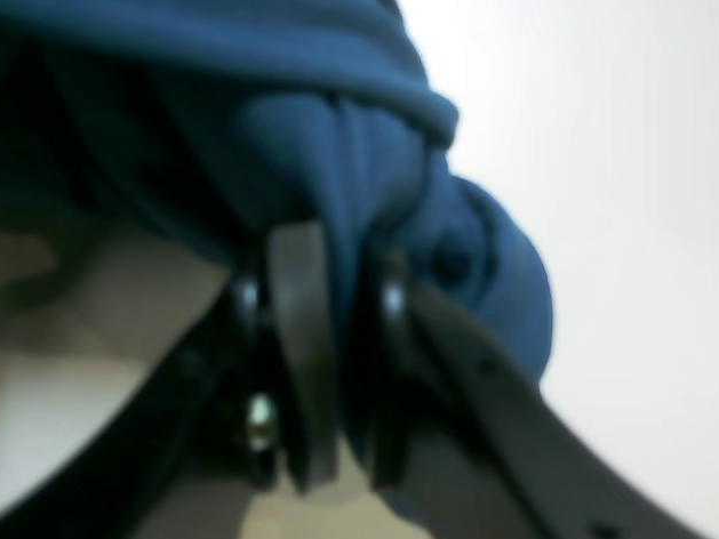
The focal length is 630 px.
the surface at (x=673, y=363) to the surface at (x=215, y=397) depth separation (cm) ... 9.5
the surface at (x=553, y=37) distance from lens (cm) ... 18.1
farthest of the surface at (x=124, y=338) and the surface at (x=644, y=57) ... surface at (x=644, y=57)
the surface at (x=607, y=267) depth estimate (cm) ... 17.5
depth at the surface at (x=479, y=391) (cm) ... 7.7
distance between the surface at (x=215, y=397) and the surface at (x=673, y=363) (cm) ... 14.2
